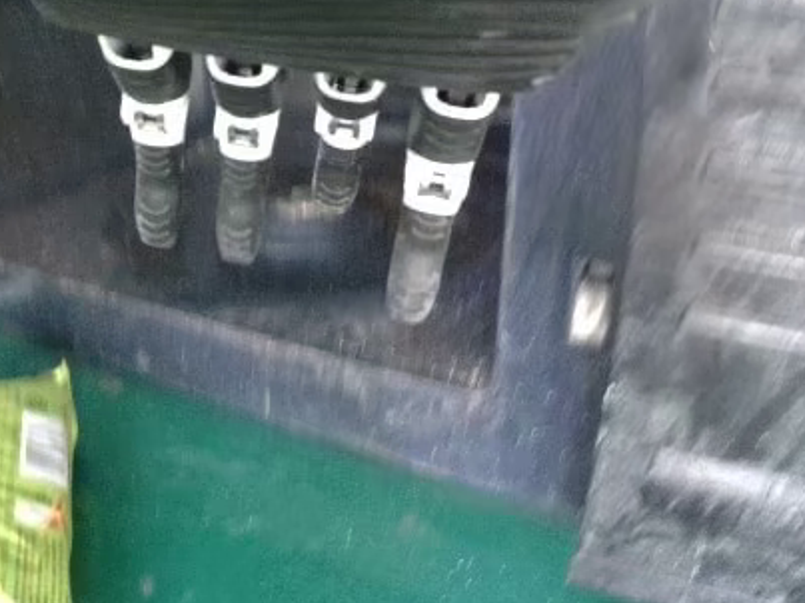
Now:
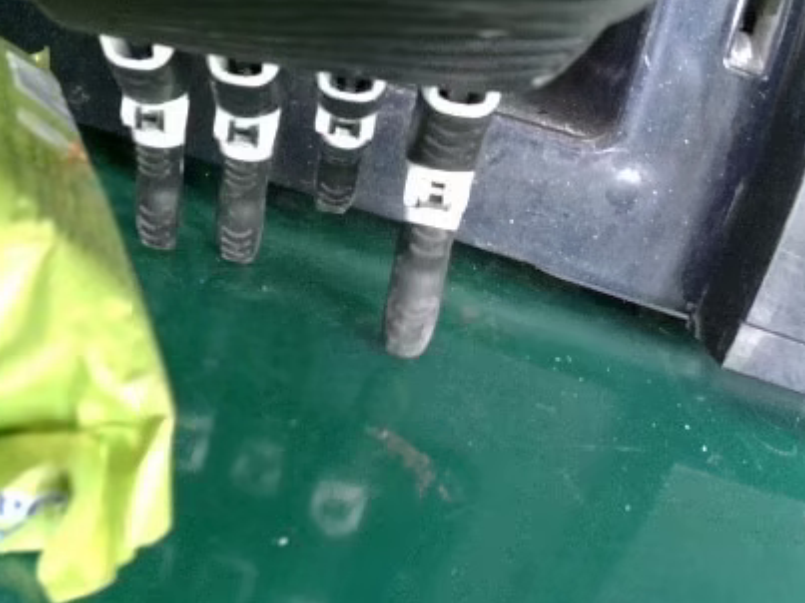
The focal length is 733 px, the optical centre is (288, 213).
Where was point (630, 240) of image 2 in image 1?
[523, 465]
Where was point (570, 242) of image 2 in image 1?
[478, 466]
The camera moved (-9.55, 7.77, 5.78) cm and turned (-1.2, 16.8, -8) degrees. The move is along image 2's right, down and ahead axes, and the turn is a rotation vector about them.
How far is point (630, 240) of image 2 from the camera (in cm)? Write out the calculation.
Match in image 1: (523, 465)
Lens distortion: too large to triangulate
Estimated depth ≈ 18.5 cm
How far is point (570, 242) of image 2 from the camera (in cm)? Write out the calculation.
Match in image 1: (478, 466)
Lens distortion: too large to triangulate
Estimated depth ≈ 19.1 cm
